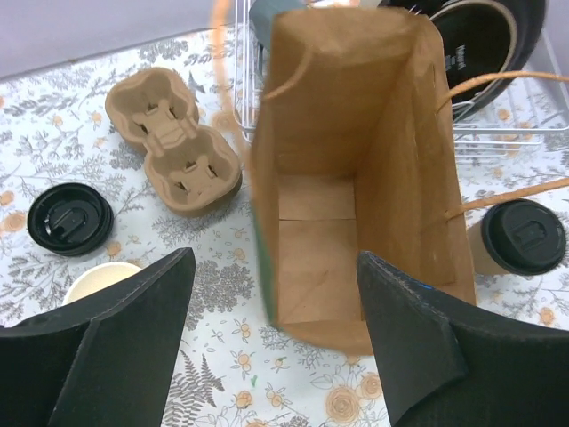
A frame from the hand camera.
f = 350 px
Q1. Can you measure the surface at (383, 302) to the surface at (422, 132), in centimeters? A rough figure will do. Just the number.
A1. 18

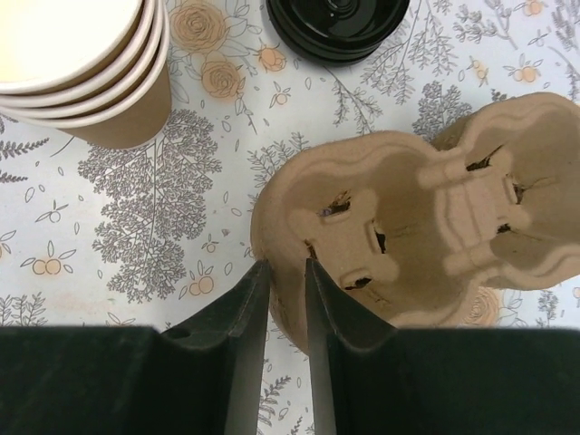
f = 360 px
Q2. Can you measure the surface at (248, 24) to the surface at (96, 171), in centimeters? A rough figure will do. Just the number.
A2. 15

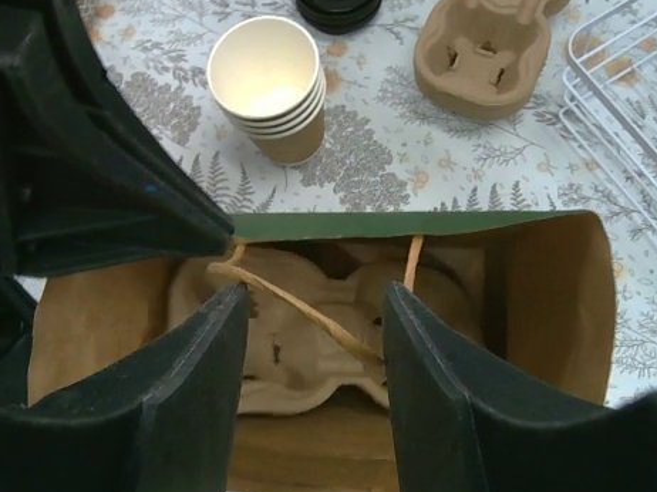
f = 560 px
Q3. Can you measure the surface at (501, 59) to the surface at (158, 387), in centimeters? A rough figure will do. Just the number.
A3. 50

